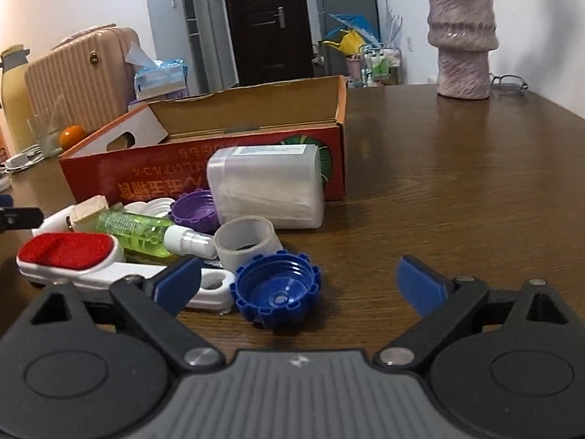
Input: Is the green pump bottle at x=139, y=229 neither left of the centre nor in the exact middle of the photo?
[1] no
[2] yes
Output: [1] no
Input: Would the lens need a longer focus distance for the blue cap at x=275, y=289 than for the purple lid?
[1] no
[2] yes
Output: [1] no
